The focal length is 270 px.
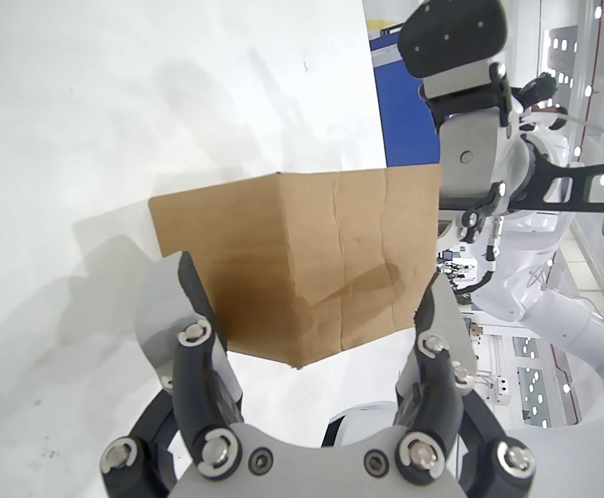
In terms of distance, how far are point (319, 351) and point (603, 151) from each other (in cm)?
796.5

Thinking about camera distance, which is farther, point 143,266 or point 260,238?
point 143,266

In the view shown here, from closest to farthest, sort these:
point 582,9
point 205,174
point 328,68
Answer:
point 205,174, point 328,68, point 582,9

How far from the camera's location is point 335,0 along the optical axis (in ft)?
1.199

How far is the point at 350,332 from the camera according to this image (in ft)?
0.408

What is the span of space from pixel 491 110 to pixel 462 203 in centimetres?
5.9

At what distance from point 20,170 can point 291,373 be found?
236 mm

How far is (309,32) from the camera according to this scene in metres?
0.303

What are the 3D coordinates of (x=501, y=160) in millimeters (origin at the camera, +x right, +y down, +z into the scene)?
(134, -60, 177)

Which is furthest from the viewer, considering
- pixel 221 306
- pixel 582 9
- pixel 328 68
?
pixel 582 9

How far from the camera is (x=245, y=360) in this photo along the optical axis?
201mm

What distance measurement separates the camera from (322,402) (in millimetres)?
314

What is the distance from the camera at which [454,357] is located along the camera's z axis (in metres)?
0.079

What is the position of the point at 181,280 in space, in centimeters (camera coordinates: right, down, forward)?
(-4.1, 1.1, 9.4)

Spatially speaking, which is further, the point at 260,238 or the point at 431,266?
the point at 431,266

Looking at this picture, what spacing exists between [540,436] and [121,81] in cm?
61.2

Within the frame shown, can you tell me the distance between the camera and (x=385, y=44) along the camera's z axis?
2571mm

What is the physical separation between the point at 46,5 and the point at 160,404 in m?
0.157

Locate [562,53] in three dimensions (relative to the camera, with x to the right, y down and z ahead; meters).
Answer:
(5.319, -4.054, 5.129)

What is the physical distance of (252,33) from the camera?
219mm

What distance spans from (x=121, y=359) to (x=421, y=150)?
1178 mm

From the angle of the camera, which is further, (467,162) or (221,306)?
(467,162)

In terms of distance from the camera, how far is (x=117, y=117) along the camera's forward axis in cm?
13.2
